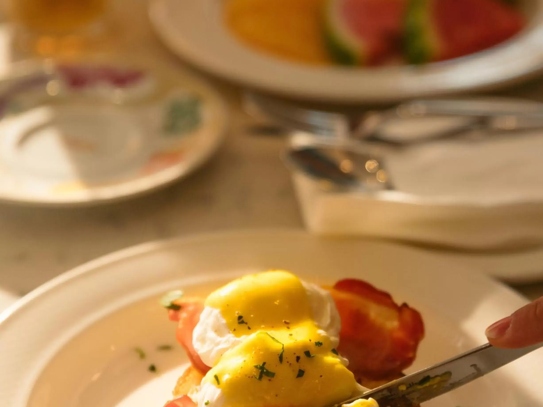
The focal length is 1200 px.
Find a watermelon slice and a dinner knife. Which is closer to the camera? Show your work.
Watermelon slice: pixel (455, 20), depth ~ 83.1 cm
Dinner knife: pixel (415, 387), depth ~ 48.1 cm
Compare the depths: 48.1 < 83.1
Answer: dinner knife
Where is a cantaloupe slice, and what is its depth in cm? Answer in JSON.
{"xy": [280, 16], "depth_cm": 85.5}
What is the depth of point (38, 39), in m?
0.842
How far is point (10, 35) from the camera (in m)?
0.859
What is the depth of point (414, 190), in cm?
61.6
